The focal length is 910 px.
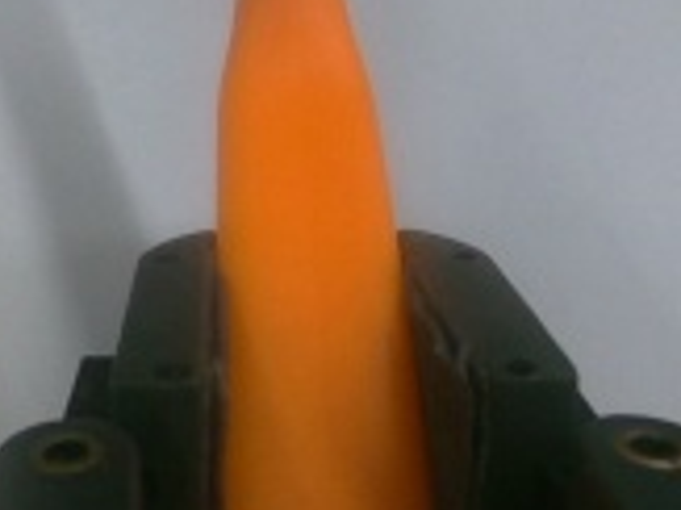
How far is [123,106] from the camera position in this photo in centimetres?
19.9

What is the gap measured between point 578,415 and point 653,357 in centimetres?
13.4

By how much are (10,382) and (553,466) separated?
4.21 inches

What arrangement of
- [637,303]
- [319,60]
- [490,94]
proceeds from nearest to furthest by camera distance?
[319,60] → [637,303] → [490,94]

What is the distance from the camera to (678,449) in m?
0.073

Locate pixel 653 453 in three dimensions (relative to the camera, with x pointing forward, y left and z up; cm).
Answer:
(7.4, -2.4, -1.6)

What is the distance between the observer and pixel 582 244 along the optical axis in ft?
0.711

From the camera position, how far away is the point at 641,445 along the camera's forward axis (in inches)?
2.93

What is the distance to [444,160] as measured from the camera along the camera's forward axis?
220 millimetres

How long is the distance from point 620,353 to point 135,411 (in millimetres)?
148

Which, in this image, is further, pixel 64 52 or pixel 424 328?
pixel 64 52

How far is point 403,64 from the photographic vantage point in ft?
0.776

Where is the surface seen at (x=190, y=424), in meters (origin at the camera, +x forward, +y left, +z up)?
(0.075, 0.013, -0.014)

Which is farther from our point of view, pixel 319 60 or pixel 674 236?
pixel 674 236

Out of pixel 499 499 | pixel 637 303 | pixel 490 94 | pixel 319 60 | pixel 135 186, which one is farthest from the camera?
pixel 490 94

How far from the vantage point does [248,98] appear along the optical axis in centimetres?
10.1

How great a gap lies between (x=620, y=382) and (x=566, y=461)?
127mm

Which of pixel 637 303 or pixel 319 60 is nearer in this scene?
pixel 319 60

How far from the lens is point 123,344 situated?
0.081 meters

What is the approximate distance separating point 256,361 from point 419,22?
17.8cm

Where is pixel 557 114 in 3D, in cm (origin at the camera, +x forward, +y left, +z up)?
(24.2, -5.5, 3.6)

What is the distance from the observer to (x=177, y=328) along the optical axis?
84 mm
